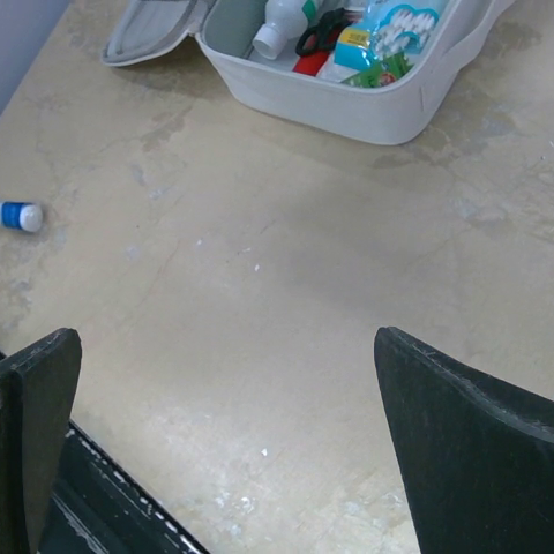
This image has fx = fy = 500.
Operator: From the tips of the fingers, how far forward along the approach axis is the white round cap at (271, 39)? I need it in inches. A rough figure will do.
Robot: 16
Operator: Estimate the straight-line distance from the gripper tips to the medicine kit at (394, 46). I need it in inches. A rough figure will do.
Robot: 15
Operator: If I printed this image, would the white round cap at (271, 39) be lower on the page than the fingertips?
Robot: no
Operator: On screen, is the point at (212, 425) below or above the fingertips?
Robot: below
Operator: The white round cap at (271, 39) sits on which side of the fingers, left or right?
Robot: right
